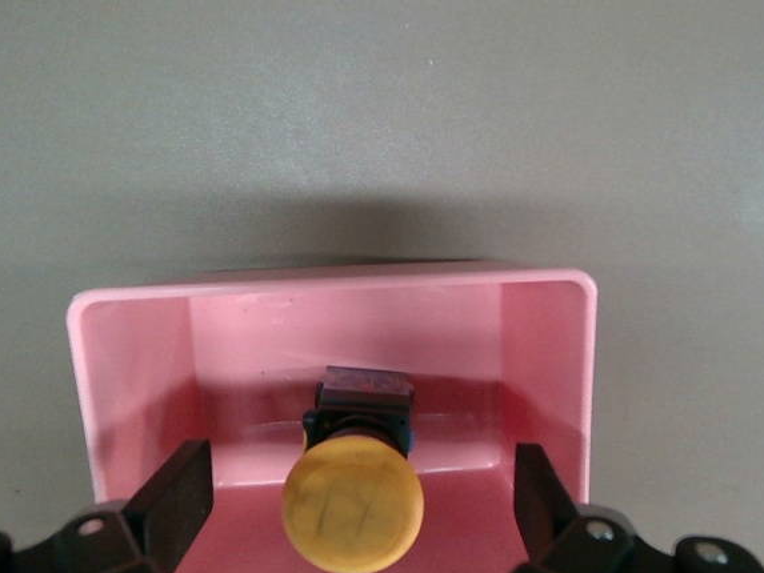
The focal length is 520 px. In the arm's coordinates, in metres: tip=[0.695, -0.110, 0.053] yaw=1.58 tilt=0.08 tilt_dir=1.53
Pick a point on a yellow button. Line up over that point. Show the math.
Yellow button: at (352, 503)
Where the gripper would land: (368, 456)
Error right in the image ≈ -0.005 m
Error up in the image ≈ 0.000 m
Image right, in the arm's axes = (cos(yaw), sin(yaw)) = (cos(1.58), sin(1.58)) = (-0.009, 1.000)
Image up, in the arm's axes = (-sin(yaw), cos(yaw)) = (-1.000, -0.009)
Move = error right * image right + error up * image up = -0.005 * (-0.009, 1.000) + 0.000 * (-1.000, -0.009) = (0.000, -0.005) m
Goal = tip + move = (0.695, -0.110) + (0.000, -0.005) = (0.695, -0.115) m
Distance to move = sqrt(0.000^2 + (-0.005)^2) = 0.005 m
Lined up already (within 0.02 m)? 0.005 < 0.02, so yes
